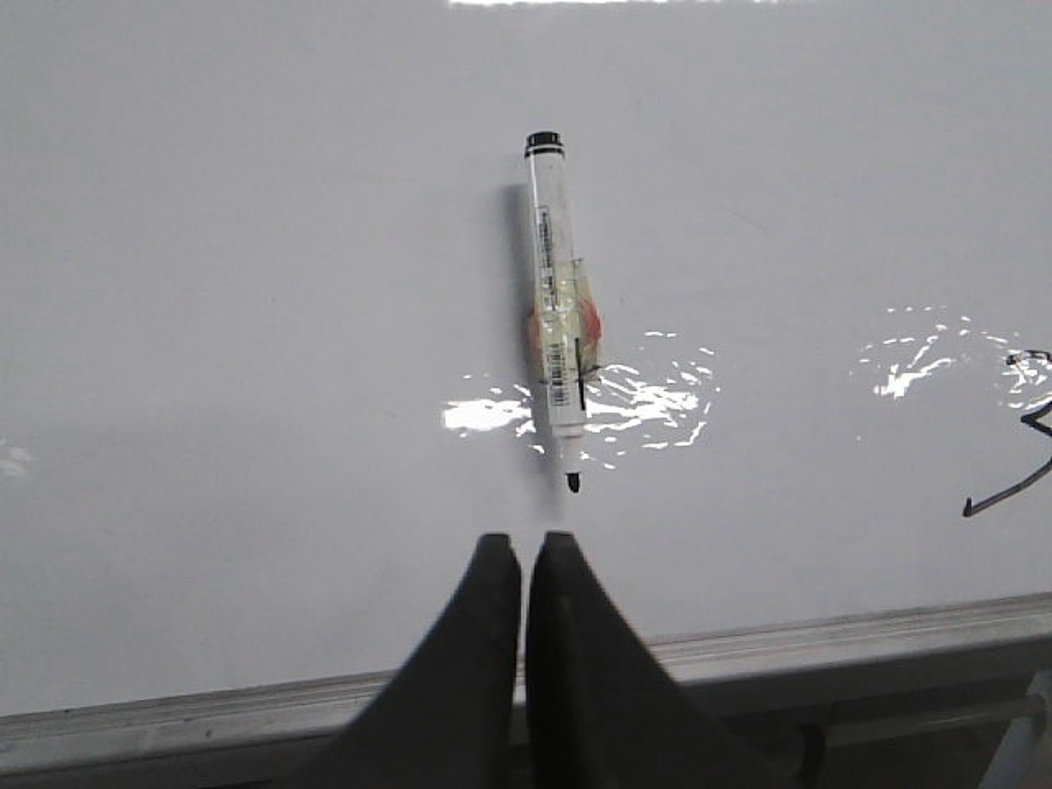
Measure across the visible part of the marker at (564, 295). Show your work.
Real size ≈ 13.9 cm
Edges: (555, 134), (577, 490)
Apparent size = √((577 − 555)² + (490 − 134)²) = 357 px
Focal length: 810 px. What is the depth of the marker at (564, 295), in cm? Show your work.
Depth = focal length × real size / apparent size = 810 × 13.9 / 357 = 31.5 cm
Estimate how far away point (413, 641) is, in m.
0.309
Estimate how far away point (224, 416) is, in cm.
30.5
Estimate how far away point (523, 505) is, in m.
0.321
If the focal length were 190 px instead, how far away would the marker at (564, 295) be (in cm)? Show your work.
Depth = focal length × real size / apparent size = 190 × 13.9 / 357 = 7.4 cm
